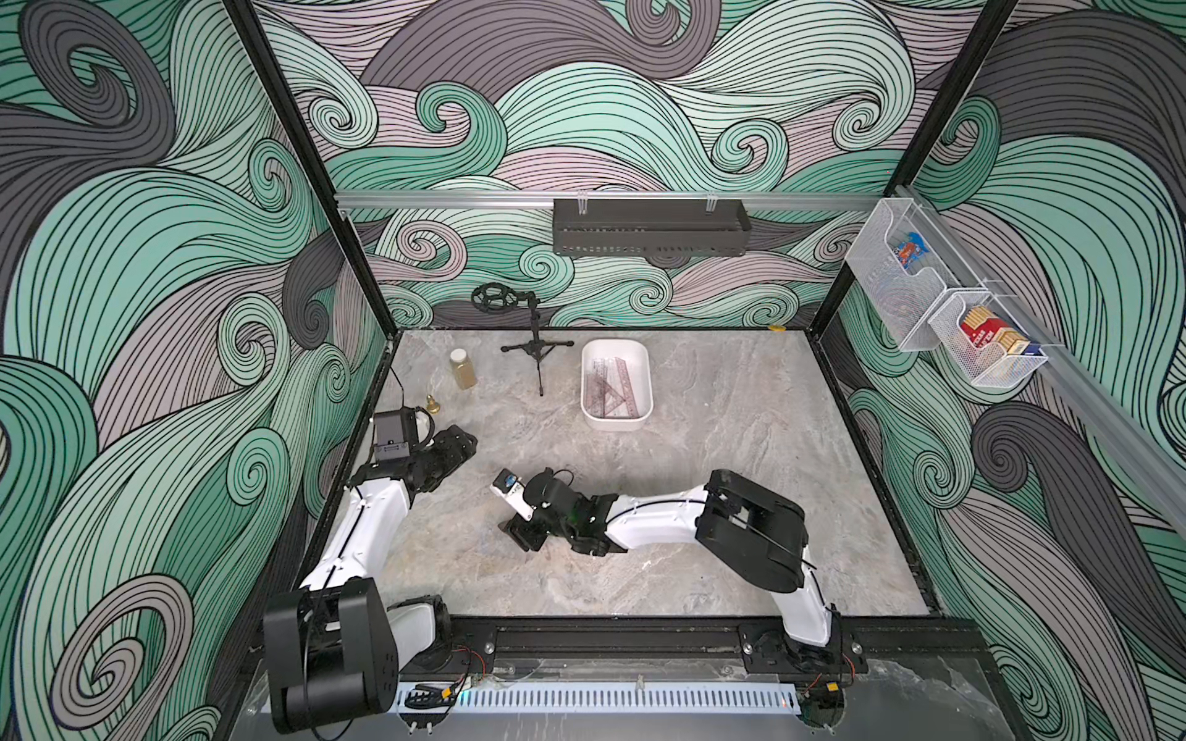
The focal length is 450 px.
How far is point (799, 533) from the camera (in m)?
0.520
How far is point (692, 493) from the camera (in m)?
0.557
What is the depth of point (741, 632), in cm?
76.2
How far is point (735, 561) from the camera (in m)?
0.500
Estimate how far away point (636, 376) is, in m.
1.127
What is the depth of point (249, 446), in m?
0.755
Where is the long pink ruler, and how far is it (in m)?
(629, 394), 1.086 m
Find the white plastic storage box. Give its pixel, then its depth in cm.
(616, 378), 112.4 cm
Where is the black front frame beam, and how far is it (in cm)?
(618, 640), 77.4 cm
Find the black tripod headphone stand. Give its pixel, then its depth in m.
(498, 297), 0.943 m
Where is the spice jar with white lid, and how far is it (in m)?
(466, 376), 1.085 m
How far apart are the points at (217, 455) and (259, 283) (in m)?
0.295
